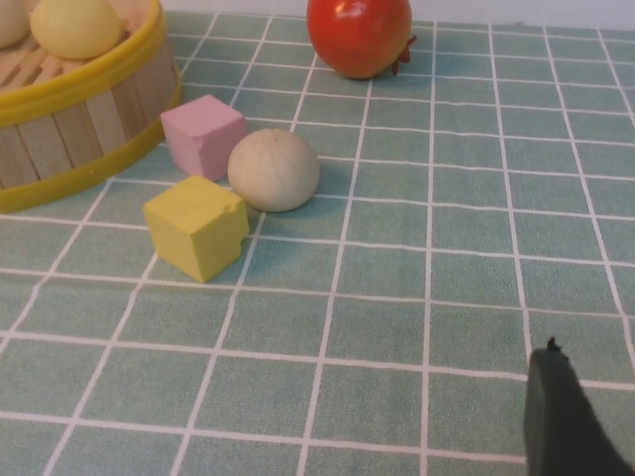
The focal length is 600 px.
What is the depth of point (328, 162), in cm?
39.1
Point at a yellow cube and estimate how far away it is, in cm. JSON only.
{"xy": [195, 215], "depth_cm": 29.5}
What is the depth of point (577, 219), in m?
0.357
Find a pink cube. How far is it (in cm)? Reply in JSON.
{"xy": [204, 124], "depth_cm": 35.4}
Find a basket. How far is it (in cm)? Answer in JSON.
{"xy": [53, 123], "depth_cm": 33.1}
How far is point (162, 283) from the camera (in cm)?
31.0
